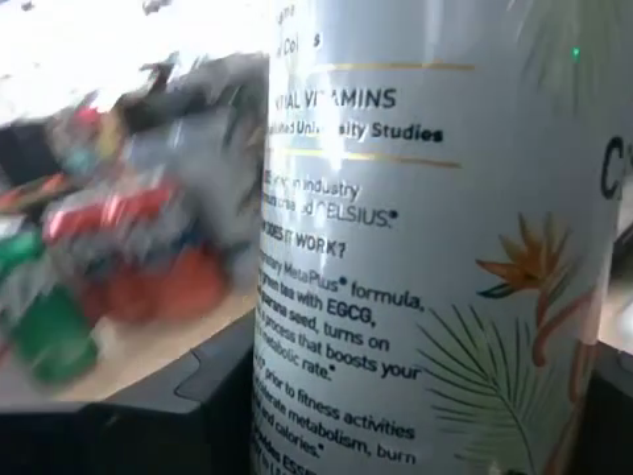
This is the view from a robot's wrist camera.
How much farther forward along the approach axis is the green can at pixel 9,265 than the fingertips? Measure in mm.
Approximately 173 mm
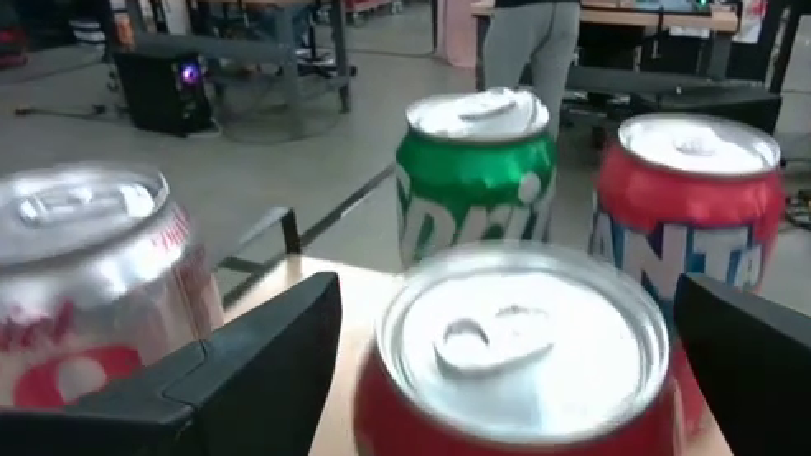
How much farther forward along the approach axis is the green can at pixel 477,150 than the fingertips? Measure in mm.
Approximately 91 mm
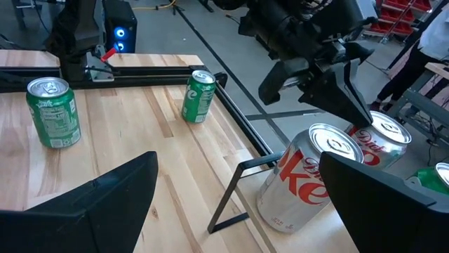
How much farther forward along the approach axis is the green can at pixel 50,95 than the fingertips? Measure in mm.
Approximately 245 mm
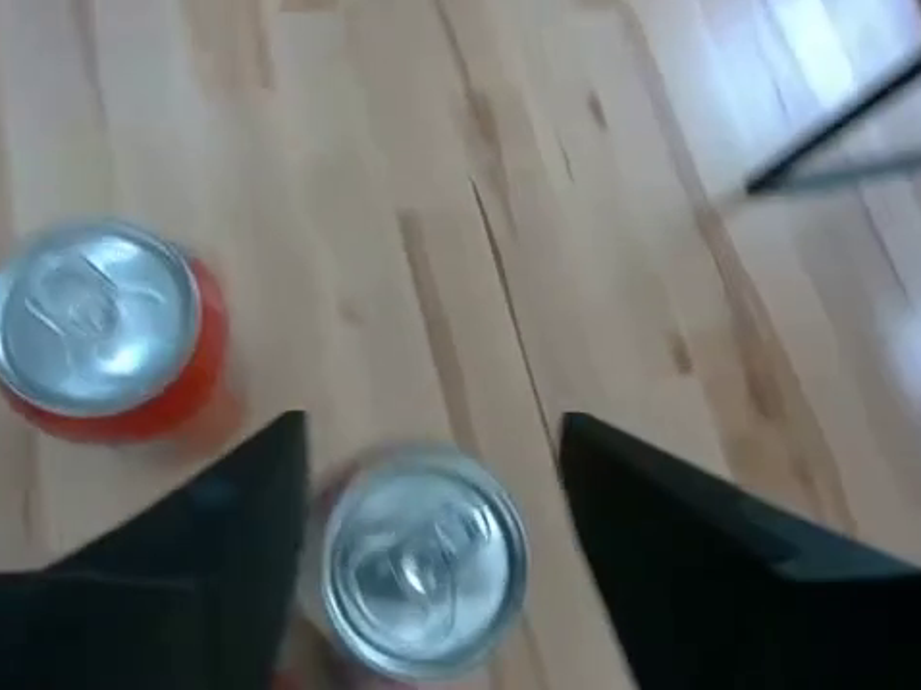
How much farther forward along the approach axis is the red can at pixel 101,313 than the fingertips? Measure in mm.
Approximately 60 mm
